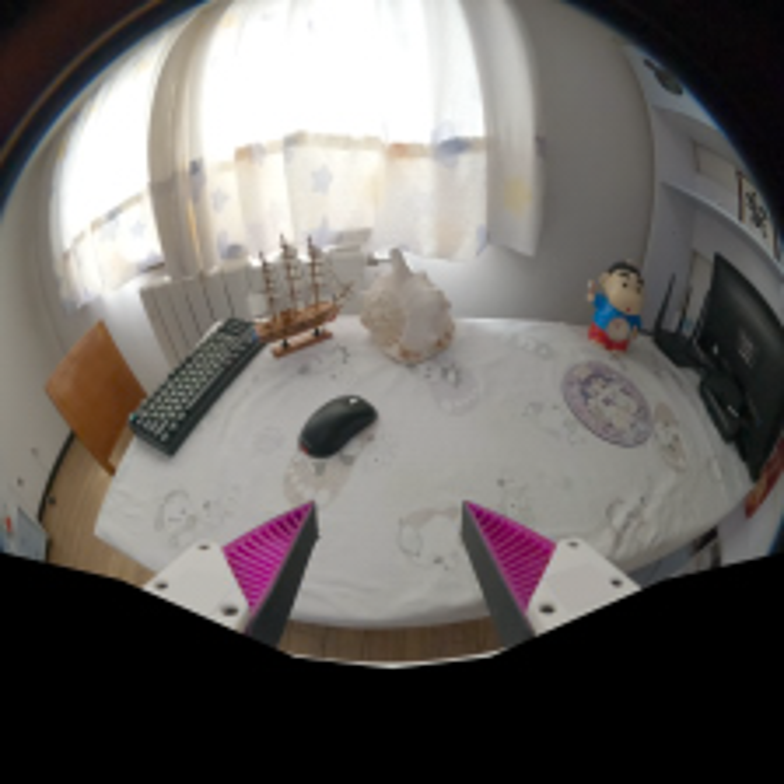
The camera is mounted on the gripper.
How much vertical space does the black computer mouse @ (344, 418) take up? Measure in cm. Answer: about 3.1 cm
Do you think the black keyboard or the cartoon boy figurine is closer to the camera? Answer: the black keyboard
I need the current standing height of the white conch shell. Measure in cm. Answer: about 14.0 cm
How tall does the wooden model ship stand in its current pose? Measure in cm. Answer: about 17.4 cm
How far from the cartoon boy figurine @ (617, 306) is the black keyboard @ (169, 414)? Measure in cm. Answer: about 91.9 cm
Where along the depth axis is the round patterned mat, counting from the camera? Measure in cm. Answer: about 49.7 cm
